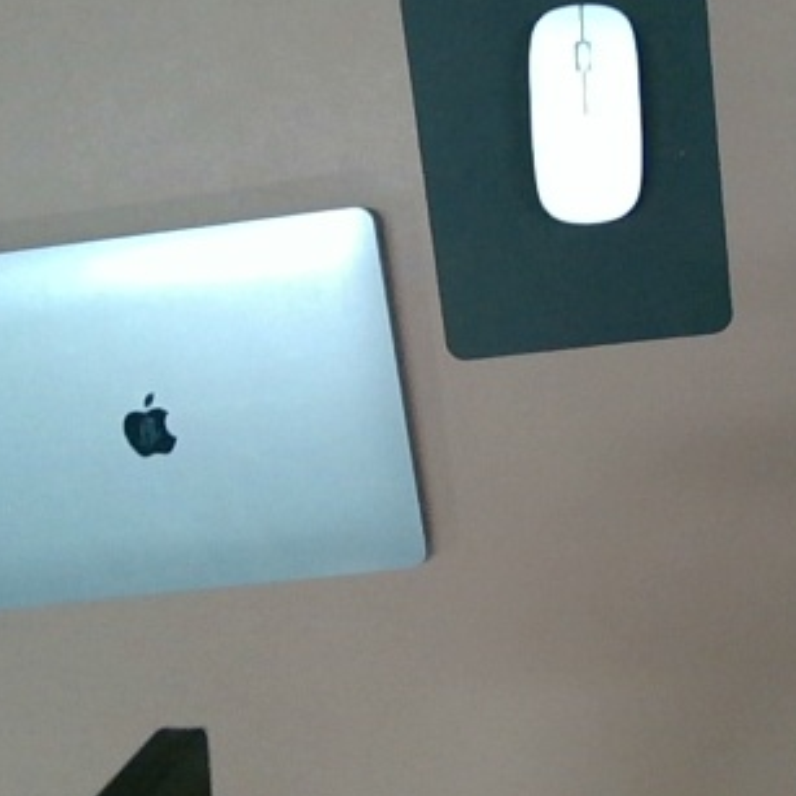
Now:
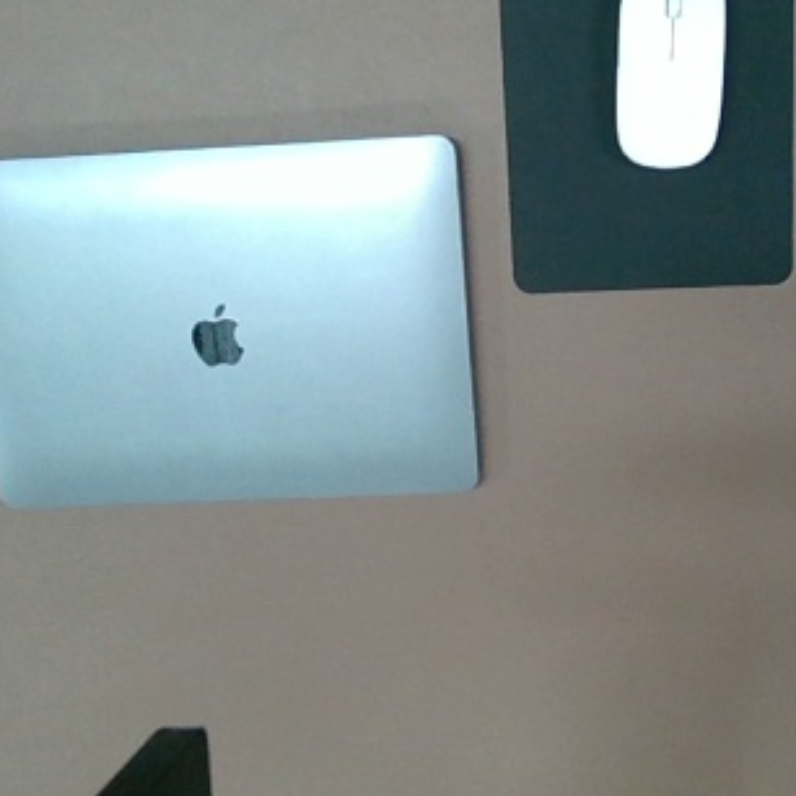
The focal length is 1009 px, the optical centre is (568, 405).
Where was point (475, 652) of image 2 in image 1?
[439, 729]
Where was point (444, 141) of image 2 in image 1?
[363, 212]
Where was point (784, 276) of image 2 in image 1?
[724, 323]
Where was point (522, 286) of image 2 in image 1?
[456, 353]
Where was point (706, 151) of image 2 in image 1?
[631, 204]
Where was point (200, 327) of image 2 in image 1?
[131, 419]
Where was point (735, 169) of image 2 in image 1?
[662, 220]
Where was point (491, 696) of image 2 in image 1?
[459, 773]
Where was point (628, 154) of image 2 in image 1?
[551, 211]
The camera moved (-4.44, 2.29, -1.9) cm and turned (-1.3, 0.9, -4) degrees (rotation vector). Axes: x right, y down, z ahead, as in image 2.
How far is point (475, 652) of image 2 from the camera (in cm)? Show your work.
In image 1: (439, 729)
Lens distortion: small
With the camera's turn undone = (439, 729) rotated by (1.3, -0.9, 4) degrees = (402, 694)
Shift in x = 402 - 475 = -73 px
Pixels from centre = 402 - 568 = -166 px
Depth = (focal length * move right - pixels from centre * move ahead) / shift = (1009 * (-4.44) - (-166) * (-1.9)) / (-73) = (-4479.96 - 315.4) / (-73) = -4795.36 / (-73) = 65.7 cm
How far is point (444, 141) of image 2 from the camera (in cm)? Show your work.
In image 1: (363, 212)
Lens distortion: small
With the camera's turn undone = (363, 212) rotated by (1.3, -0.9, 4) degrees = (360, 173)
Shift in x = 360 - 444 = -84 px
Pixels from centre = 360 - 568 = -208 px
Depth = (focal length * move right - pixels from centre * move ahead) / shift = (1009 * (-4.44) - (-208) * (-1.9)) / (-84) = (-4479.96 - 395.2) / (-84) = -4875.16 / (-84) = 58.0 cm
